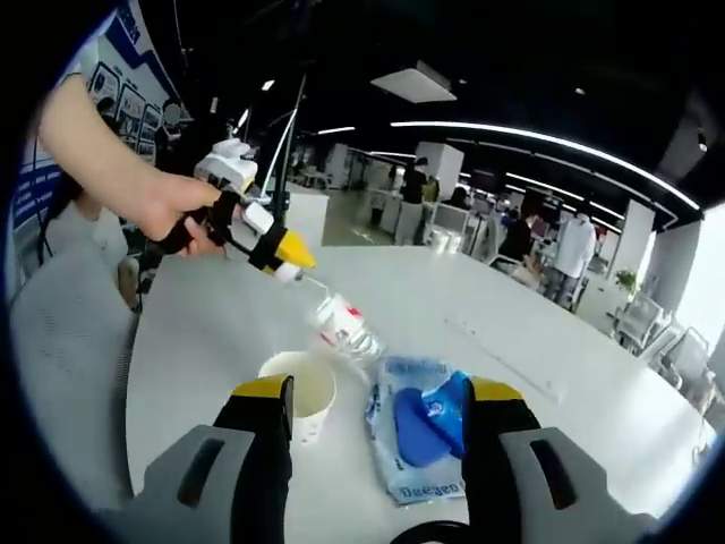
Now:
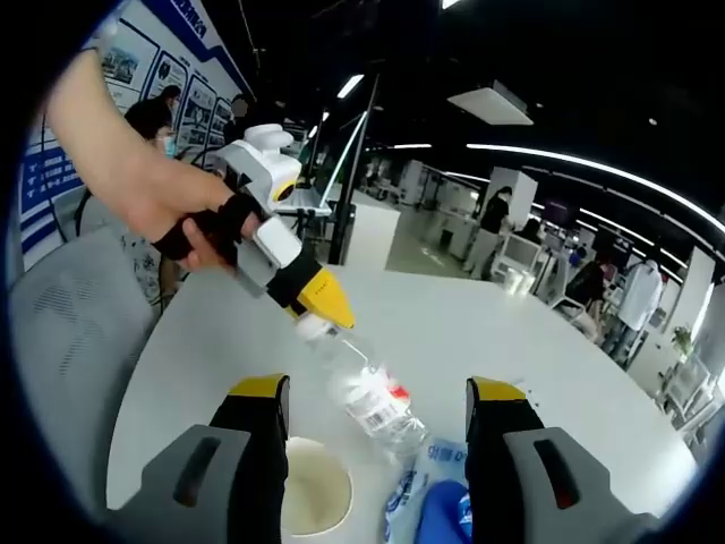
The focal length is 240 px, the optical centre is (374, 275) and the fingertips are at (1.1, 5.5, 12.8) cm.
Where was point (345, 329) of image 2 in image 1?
[309, 270]
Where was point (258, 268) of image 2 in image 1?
[247, 237]
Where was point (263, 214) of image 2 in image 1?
[243, 203]
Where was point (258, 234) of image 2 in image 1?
[246, 214]
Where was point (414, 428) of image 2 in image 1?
[373, 341]
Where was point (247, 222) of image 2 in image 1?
[235, 209]
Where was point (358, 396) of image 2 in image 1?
[326, 315]
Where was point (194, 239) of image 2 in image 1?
[193, 231]
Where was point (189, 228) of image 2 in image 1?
[190, 223]
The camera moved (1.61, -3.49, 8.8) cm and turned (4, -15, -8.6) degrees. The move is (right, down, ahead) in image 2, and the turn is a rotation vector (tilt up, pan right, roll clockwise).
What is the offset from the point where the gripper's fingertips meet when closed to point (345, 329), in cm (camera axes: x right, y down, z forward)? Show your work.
Match in image 1: (309, 270)
Lens distortion: small
Corrected for the turn = (309, 270) rotated by (-4, 15, 8.6) degrees = (373, 282)
Shift in y = 282 - 329 = -47 px
Pixels from centre = 282 - 275 = 7 px
Depth = (focal length · move down - pixels from centre · move ahead) / shift = (240 · (-3.49) - 7 · 8.8) / (-47) = (-837.6 - 61.6) / (-47) = -899.2 / (-47) = 19.1 cm
Right of the camera = (x - centre x) · depth / focal length = (345 - 374) · 19.1 / 240 = -2.3 cm
Down from the camera = (y - centre y) · depth / focal length = (329 - 275) · 19.1 / 240 = 4.3 cm
Offset = (right, down, depth) - fingertips = (-2.3, 4.3, 19.1) - (1.1, 5.5, 12.8) = (-3.4, -1.2, 6.3) cm
Is that point where the fingertips would close? no
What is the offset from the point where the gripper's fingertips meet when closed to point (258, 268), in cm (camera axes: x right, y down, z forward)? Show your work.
Match in image 1: (247, 237)
Lens distortion: too large to triangulate
Depth by eye ≈ 15.3 cm
Right of the camera ≈ -8.1 cm
Down from the camera ≈ -0.5 cm
Offset = (right, down, depth) - fingertips = (-8.1, -0.5, 15.3) - (1.1, 5.5, 12.8) = (-9.2, -6.0, 2.5) cm
Is that point where the fingertips would close? no
